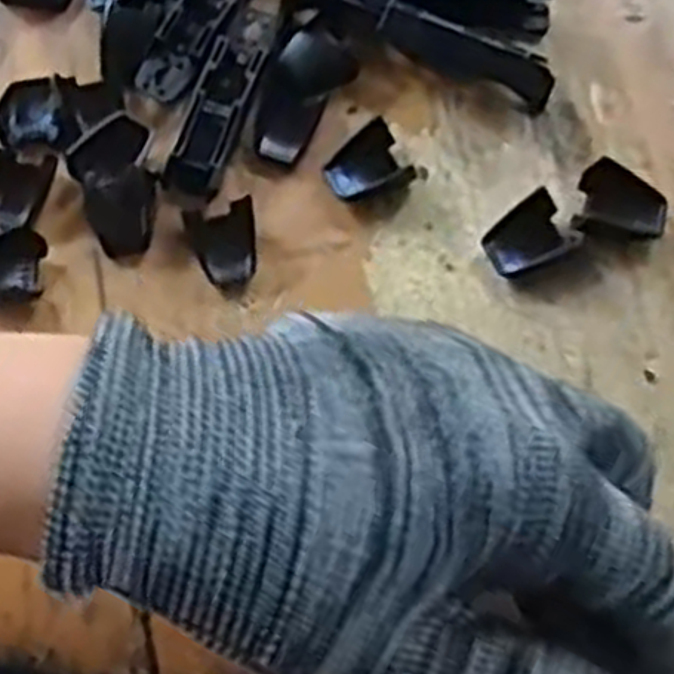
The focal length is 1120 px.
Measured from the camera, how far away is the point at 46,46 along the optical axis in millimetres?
331

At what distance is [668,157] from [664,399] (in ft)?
0.232

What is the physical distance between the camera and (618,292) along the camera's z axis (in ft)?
0.995

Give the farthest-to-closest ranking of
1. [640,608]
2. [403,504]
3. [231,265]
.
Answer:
[231,265], [640,608], [403,504]

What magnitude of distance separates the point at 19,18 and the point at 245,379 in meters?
0.184

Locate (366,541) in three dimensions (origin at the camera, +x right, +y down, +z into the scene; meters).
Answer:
(0.005, 0.034, 0.191)

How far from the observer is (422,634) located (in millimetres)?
201

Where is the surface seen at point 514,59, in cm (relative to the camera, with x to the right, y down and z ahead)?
(4.9, -7.7, 31.5)

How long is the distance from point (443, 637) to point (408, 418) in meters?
0.039

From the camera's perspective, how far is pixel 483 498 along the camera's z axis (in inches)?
7.76

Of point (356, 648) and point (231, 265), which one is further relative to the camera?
point (231, 265)

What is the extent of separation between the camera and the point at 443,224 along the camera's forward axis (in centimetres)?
31.1

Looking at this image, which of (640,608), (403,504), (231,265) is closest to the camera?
(403,504)

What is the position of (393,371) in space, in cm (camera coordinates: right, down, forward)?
(1.0, 0.6, 21.1)

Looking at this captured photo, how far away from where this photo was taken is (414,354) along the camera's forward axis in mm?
217

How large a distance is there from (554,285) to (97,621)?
145 millimetres

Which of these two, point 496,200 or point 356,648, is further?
point 496,200

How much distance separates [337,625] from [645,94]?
19.9cm

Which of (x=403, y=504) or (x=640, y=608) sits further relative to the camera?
(x=640, y=608)

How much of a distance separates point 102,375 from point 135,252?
0.110m

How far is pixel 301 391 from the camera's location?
0.205 meters

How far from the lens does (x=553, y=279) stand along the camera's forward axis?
0.997 ft

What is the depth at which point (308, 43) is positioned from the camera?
12.87 inches
